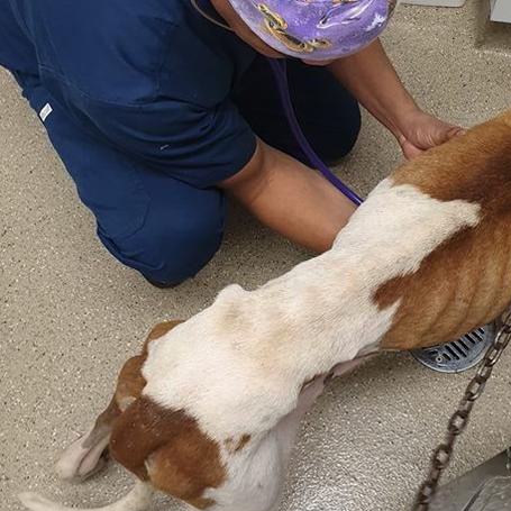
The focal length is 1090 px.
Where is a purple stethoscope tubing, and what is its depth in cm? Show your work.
Pixel: (300, 134)
Edge pixels: (268, 57), (355, 204)
Span in pixels = sqrt((355 - 268)**2 + (204 - 57)**2) = 171 px
Physical span ~ 22.8 cm
Distance = focal length * physical span / span in pixels = 1090 * 22.8 / 171 = 145.3 cm
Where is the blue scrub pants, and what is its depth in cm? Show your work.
Pixel: (174, 206)
Edge pixels: (90, 209), (356, 105)
Span in pixels = sqrt((356 - 90)**2 + (209 - 105)**2) = 286 px
Physical span ~ 37.4 cm
Distance = focal length * physical span / span in pixels = 1090 * 37.4 / 286 = 142.5 cm
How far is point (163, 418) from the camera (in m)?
1.102
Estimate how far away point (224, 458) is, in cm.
111.2
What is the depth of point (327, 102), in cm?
162.1
